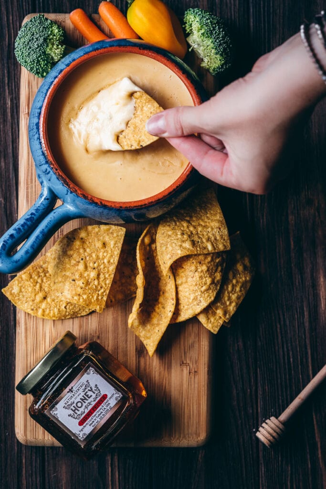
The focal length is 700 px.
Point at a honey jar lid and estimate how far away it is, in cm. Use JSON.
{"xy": [46, 363], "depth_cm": 54.3}
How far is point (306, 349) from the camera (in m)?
0.612
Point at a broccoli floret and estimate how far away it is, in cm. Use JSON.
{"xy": [208, 39], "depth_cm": 55.8}
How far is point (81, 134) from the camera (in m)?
0.507
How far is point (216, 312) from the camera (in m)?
0.569
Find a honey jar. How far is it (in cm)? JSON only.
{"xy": [82, 394], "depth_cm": 54.6}
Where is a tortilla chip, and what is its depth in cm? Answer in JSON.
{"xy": [151, 294], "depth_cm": 57.2}
